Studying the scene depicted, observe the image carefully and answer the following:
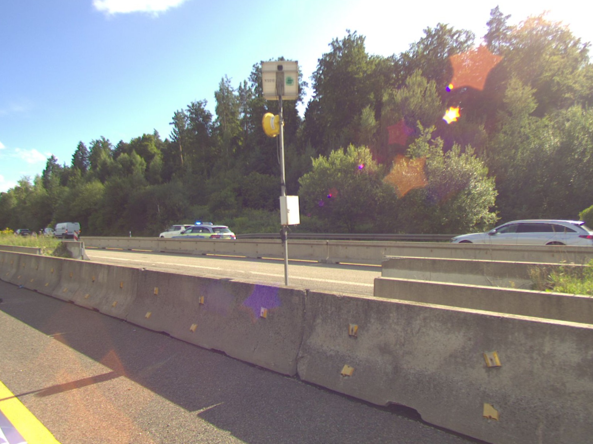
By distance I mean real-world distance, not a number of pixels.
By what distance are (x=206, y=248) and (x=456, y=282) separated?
14401 mm

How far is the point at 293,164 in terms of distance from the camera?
61.9m

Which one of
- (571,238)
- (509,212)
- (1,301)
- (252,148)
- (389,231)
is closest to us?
(1,301)

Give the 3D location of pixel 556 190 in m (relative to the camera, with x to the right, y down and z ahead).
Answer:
(23.09, -2.74, 34.26)

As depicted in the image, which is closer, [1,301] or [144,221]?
[1,301]

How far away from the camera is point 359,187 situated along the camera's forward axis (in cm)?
2940

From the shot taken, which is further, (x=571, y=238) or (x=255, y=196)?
(x=255, y=196)

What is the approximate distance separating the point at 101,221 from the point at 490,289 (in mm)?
67470

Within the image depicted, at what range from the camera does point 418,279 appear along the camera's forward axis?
20.3 feet

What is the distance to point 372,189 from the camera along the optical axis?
2958cm

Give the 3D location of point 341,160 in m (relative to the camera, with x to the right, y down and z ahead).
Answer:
(3.57, -4.78, 30.51)

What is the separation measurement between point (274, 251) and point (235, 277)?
5.23 m

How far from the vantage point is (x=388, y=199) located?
91.5ft

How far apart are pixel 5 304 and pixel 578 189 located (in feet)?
131

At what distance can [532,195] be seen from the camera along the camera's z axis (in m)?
33.7

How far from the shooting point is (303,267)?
12.8 m

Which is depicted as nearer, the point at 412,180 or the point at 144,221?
the point at 412,180

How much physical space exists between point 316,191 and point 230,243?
557 inches

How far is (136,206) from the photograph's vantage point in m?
57.3

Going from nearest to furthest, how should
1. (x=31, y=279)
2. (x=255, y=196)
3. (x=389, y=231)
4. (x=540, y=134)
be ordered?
(x=31, y=279) < (x=389, y=231) < (x=540, y=134) < (x=255, y=196)

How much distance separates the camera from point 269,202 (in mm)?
51776

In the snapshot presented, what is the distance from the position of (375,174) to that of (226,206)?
21392 millimetres

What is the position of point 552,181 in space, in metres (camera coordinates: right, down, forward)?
(22.98, -3.51, 34.60)
